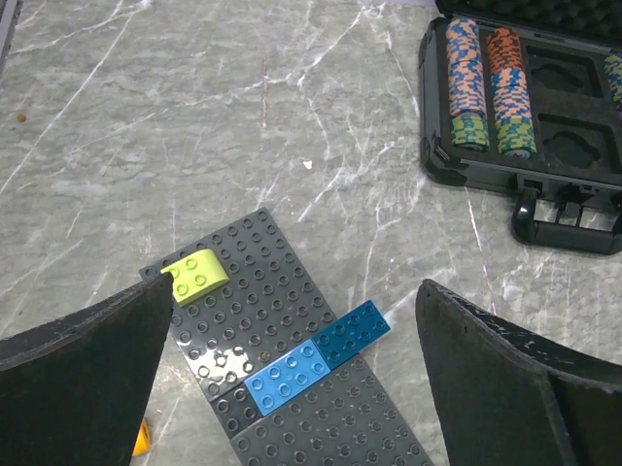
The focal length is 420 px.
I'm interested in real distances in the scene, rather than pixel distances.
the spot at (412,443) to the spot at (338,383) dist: 7.6 centimeters.
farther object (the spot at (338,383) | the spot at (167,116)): The spot at (167,116).
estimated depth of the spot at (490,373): 8.7 centimeters.
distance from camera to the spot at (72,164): 41.5 centimeters.
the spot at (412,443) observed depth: 34.1 centimeters.
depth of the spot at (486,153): 42.9 centimeters.
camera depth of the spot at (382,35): 55.4 centimeters.
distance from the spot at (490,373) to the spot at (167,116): 44.3 centimeters.
